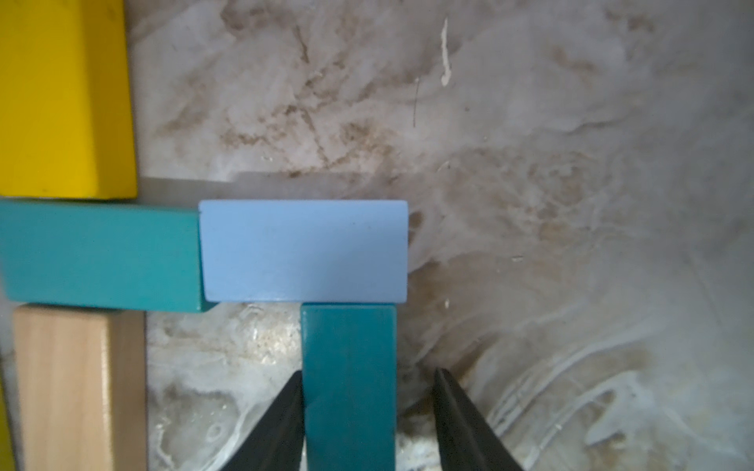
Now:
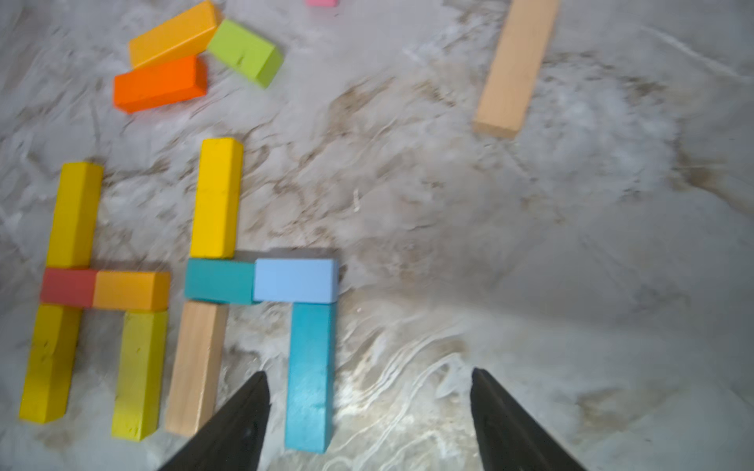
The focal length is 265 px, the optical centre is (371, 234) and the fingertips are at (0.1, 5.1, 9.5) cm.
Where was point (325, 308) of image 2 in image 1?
[382, 312]
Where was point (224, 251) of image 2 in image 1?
[105, 184]
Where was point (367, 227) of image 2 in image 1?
[470, 125]
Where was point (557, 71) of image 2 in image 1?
out of view
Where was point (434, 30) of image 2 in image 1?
out of view
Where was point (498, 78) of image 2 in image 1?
out of view
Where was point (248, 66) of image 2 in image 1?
out of view
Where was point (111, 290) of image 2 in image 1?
out of view
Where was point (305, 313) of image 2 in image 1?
[335, 323]
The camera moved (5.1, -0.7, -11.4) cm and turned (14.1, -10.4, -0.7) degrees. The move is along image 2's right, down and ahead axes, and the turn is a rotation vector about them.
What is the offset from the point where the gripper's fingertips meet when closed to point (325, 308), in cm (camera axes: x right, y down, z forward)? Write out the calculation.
Same point in image 1: (382, 312)
Lens distortion: small
Without the rotation = (382, 312) rotated by (-14.1, 10.4, 0.7) degrees = (434, 394)
Parallax in x = 434 - 325 = 109 px
Pixels from centre = 434 - 371 = 63 px
Depth = (focal length · move right - pixels from centre · move ahead) / parallax = (265 · 5.1 - 63 · (-11.4)) / 109 = (1351.5 - (-718.2)) / 109 = 2069.7 / 109 = 19.0 cm
Right of the camera ≈ -3.3 cm
Down from the camera ≈ 5.0 cm
From the fingertips = (right, down, depth) - fingertips = (-3.3, 5.0, 19.0) - (0.1, 5.1, 9.5) = (-3.4, -0.1, 9.5) cm
Would closing now pinch that exact spot? no
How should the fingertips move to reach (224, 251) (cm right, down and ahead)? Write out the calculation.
Same point in image 1: (105, 184)
Lens distortion: small
Without the rotation = (105, 184) rotated by (-14.1, 10.4, 0.7) degrees = (191, 250)
Parallax in x = 191 - 224 = -33 px
Pixels from centre = 191 - 371 = -180 px
Depth = (focal length · move right - pixels from centre · move ahead) / parallax = (265 · 5.1 - (-180) · (-11.4)) / (-33) = (1351.5 - 2052) / (-33) = -700.5 / (-33) = 21.2 cm
Right of the camera = (x - centre x) · depth / focal length = (224 - 371) · 21.2 / 265 = -11.8 cm
Down from the camera = (y - centre y) · depth / focal length = (251 - 234) · 21.2 / 265 = 1.4 cm
From the fingertips = (right, down, depth) - fingertips = (-11.8, 1.4, 21.2) - (0.1, 5.1, 9.5) = (-11.9, -3.7, 11.7) cm
Would closing now pinch that exact spot? no
